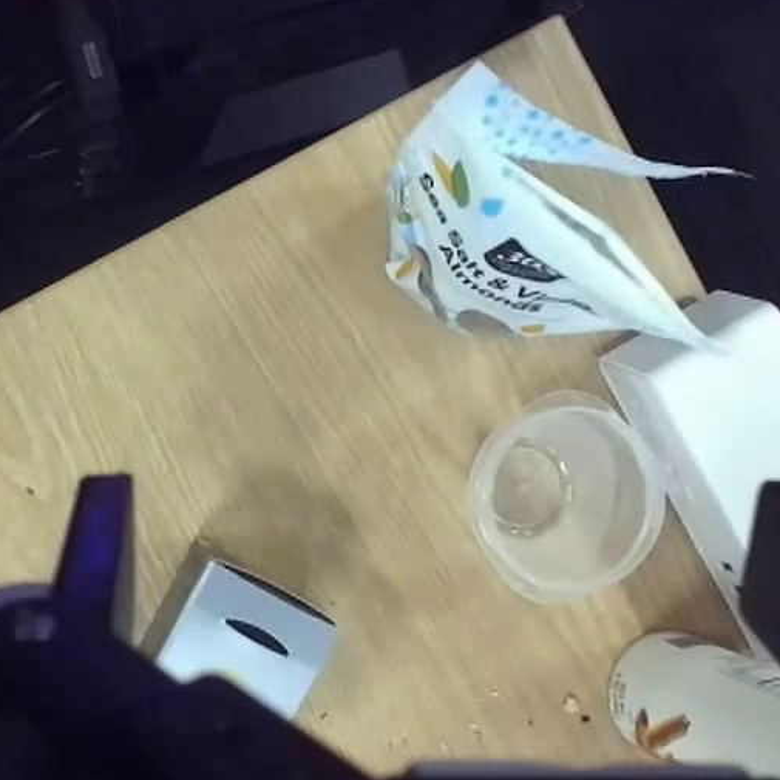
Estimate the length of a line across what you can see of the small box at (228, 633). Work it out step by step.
Actual size ~ 7.5 cm
Edge pixels: (166, 599), (312, 680)
Apparent size = sqrt((312 - 166)**2 + (680 - 599)**2) = 167 px
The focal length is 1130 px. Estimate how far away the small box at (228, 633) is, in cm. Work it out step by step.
Depth = focal length * actual size / apparent size = 1130 * 7.5 / 167 = 50.7 cm
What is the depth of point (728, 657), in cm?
56.4
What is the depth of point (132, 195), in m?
1.30
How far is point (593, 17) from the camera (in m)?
1.48
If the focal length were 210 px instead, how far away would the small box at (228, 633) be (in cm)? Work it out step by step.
Depth = focal length * actual size / apparent size = 210 * 7.5 / 167 = 9.4 cm
